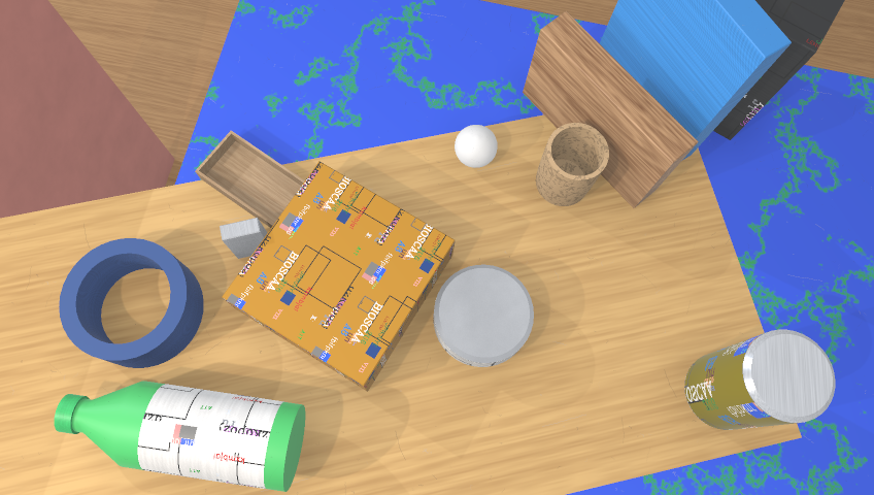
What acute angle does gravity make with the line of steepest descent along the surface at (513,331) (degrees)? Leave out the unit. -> 90
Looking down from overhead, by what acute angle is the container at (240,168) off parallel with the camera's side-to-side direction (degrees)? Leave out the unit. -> 35
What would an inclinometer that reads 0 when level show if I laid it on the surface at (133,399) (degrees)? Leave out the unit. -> 31
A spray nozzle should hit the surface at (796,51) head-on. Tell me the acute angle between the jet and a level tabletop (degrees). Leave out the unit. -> 0
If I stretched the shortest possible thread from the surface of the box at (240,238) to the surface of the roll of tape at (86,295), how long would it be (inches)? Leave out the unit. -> 1.6
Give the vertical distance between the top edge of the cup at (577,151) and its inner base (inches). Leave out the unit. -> 2.6
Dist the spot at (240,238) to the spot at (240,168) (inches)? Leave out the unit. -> 3.9
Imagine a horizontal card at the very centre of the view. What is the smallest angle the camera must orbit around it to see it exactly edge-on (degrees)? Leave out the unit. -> 73
